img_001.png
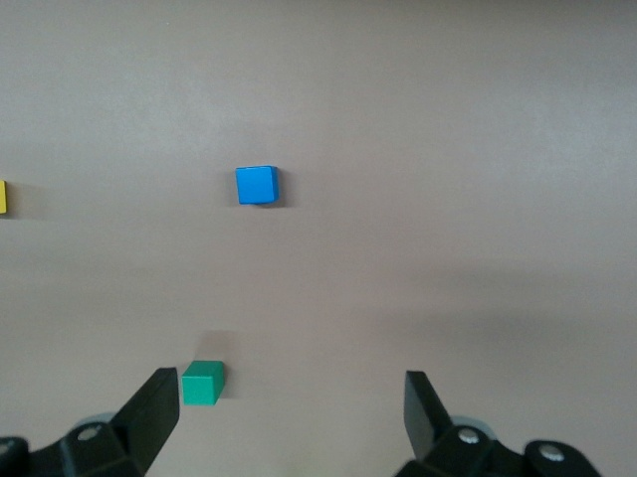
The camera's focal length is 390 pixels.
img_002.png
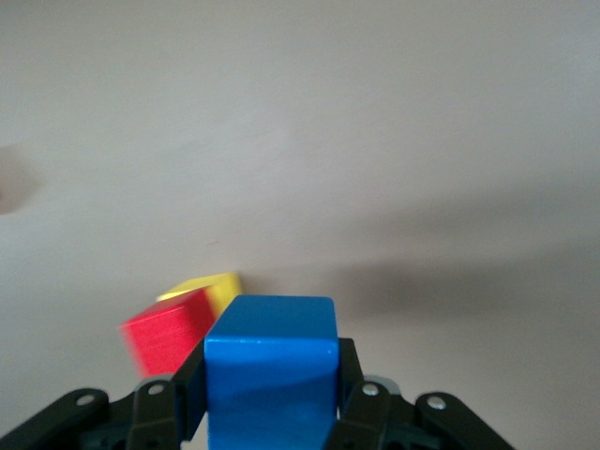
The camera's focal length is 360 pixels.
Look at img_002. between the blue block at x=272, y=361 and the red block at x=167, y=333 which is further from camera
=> The farther one is the red block.
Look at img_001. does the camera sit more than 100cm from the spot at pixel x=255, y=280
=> No
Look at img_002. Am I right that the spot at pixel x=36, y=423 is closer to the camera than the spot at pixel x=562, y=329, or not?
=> Yes
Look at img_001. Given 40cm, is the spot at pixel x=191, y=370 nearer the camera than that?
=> No
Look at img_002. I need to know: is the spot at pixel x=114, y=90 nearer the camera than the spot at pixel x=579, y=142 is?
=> No
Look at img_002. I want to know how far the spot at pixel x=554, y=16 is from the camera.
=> 27.2cm, roughly.
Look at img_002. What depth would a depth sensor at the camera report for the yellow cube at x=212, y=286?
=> 31.1cm, roughly.
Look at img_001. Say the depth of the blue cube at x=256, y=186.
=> Approximately 52.2cm.
